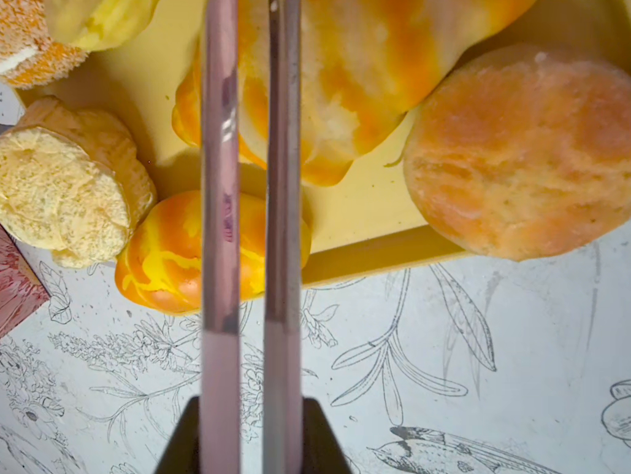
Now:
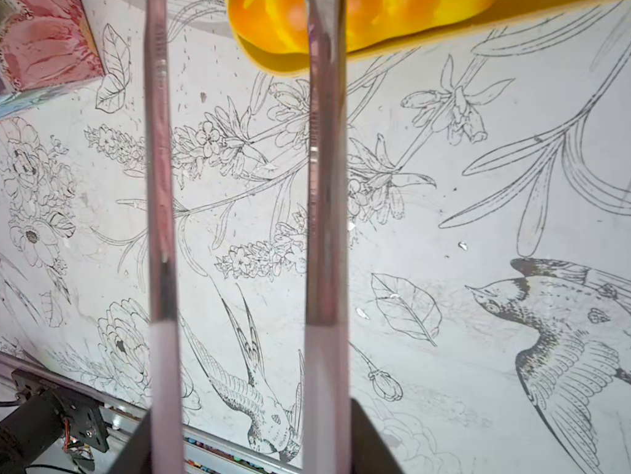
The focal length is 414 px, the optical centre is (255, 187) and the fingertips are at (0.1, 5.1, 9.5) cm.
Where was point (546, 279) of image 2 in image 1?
[418, 441]
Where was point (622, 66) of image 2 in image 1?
[404, 297]
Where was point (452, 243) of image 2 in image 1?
[345, 417]
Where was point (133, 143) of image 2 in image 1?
[89, 345]
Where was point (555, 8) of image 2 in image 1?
[336, 278]
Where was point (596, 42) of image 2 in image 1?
[381, 282]
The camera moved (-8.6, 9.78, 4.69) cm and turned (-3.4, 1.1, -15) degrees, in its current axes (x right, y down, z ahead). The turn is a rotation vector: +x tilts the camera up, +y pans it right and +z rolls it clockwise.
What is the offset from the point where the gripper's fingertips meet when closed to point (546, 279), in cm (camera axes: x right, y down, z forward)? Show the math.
In image 1: (418, 441)
Lens distortion: small
With the camera's turn undone = (418, 441) rotated by (3.4, -1.1, 15) degrees = (338, 438)
Parallax in x = 338 − 546 = -208 px
Pixels from centre = 338 − 255 = 83 px
Depth = (focal length × move right − pixels from centre × move ahead) / parallax = (414 × (-8.6) − 83 × 4.69) / (-208) = (-3560.4 − 389.27) / (-208) = -3949.67 / (-208) = 19.0 cm
Right of the camera ≈ 13.4 cm
Down from the camera ≈ 3.9 cm
From the fingertips = (right, down, depth) − fingertips = (13.4, 3.9, 19.0) − (0.1, 5.1, 9.5) = (13.3, -1.2, 9.5) cm
Between the fingers? no
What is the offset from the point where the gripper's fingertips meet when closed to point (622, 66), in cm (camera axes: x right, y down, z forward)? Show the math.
In image 1: (404, 297)
Lens distortion: small
With the camera's turn undone = (404, 297) rotated by (3.4, -1.1, 15) degrees = (363, 304)
Parallax in x = 363 − 622 = -259 px
Pixels from centre = 363 − 255 = 108 px
Depth = (focal length × move right − pixels from centre × move ahead) / parallax = (414 × (-8.6) − 108 × 4.69) / (-259) = (-3560.4 − 506.52) / (-259) = -4066.92 / (-259) = 15.7 cm
Right of the camera ≈ 13.9 cm
Down from the camera ≈ -4.3 cm
From the fingertips = (right, down, depth) − fingertips = (13.9, -4.3, 15.7) − (0.1, 5.1, 9.5) = (13.8, -9.4, 6.2) cm
Between the fingers? no
